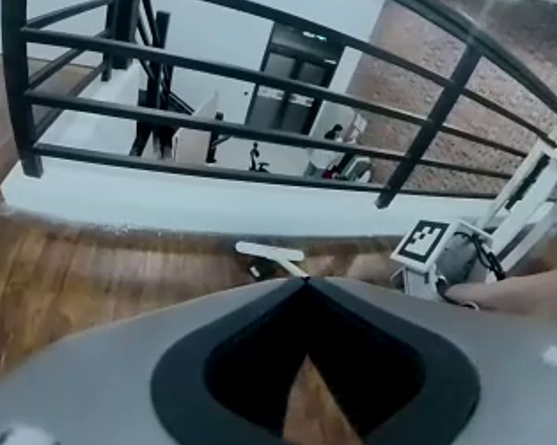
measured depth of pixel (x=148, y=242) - 2.9 ft.
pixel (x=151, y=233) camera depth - 3.0 ft.
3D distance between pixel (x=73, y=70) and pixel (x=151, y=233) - 4.9 ft.
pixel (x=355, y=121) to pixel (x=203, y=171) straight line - 19.4 ft.
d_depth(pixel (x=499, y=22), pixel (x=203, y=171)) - 5.5 ft.
